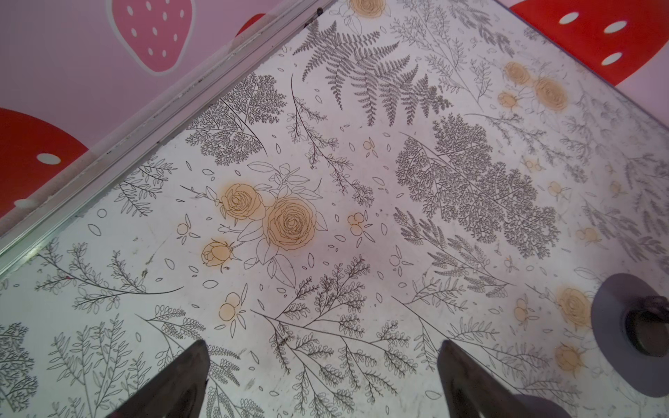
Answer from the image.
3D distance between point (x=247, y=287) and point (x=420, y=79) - 240 mm
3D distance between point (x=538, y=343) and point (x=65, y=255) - 346 mm
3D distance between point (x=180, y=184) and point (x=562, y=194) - 333 mm
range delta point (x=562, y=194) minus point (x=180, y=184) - 41 mm
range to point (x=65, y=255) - 156 mm
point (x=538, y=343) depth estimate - 180 mm
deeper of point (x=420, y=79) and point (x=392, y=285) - point (x=420, y=79)
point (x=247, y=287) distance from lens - 165 mm
